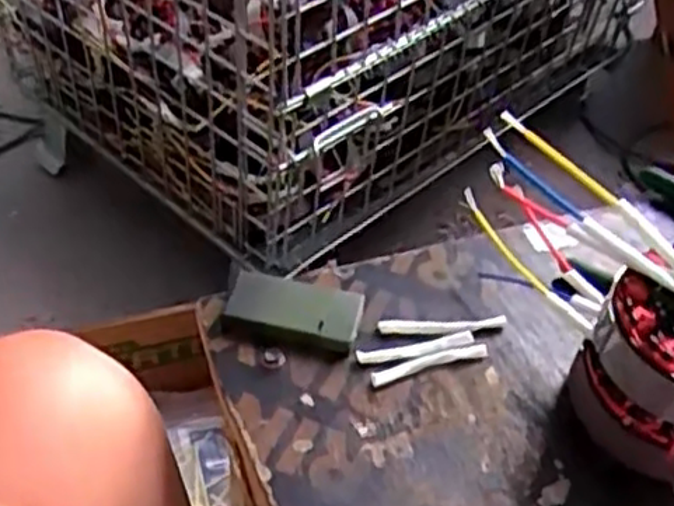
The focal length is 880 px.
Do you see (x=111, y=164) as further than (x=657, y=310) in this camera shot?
Yes

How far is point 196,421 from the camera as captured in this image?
870 mm

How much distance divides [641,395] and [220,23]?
2.582ft

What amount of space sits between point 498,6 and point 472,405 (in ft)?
2.62

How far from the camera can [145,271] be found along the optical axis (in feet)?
3.93

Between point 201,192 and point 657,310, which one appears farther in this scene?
point 201,192

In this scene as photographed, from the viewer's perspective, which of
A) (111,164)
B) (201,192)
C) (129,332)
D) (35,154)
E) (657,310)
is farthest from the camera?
(35,154)

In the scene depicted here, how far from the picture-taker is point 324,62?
3.202ft

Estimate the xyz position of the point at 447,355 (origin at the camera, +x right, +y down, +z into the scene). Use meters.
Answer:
(0.055, 0.051, 0.440)

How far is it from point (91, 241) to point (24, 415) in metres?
0.86

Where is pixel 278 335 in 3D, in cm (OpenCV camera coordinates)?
(-3.0, 4.1, 43.8)

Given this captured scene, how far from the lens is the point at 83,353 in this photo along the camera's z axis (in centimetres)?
42.8

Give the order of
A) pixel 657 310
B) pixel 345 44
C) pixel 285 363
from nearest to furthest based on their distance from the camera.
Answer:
pixel 657 310
pixel 285 363
pixel 345 44

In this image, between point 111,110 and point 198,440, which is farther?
point 111,110

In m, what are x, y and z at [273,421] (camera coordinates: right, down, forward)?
(-0.030, 0.079, 0.409)

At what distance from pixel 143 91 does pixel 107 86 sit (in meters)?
0.07

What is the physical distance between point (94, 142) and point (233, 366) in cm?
91.9

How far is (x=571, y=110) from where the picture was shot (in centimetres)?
148.3

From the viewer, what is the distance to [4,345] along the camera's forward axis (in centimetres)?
41.0

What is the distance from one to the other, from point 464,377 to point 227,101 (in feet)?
2.17

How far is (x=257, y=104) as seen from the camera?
105.2 cm

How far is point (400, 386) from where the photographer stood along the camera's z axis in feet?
1.41

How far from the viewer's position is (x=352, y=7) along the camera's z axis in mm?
1040
